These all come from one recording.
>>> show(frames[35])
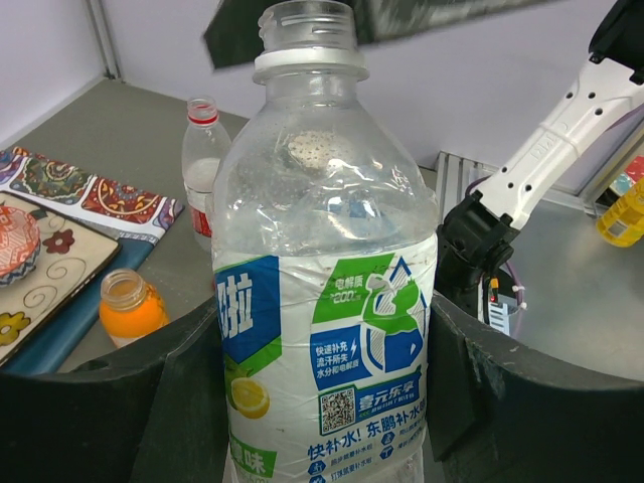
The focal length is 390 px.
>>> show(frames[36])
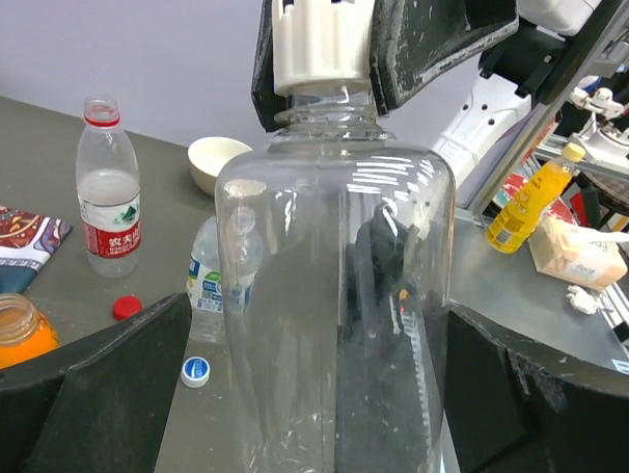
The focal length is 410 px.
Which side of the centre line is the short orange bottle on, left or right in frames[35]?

Left

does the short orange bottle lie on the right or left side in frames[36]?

Left

